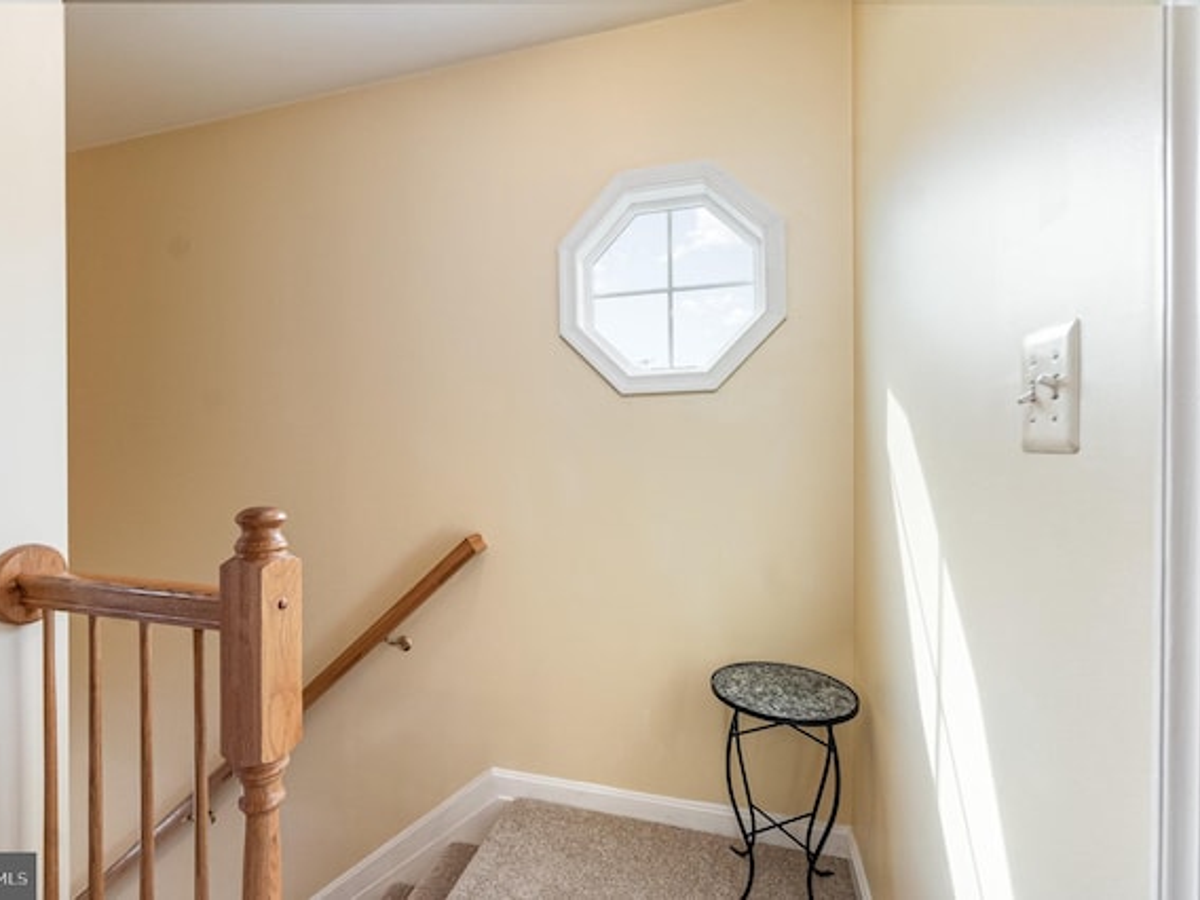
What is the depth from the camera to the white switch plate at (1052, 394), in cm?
56.4
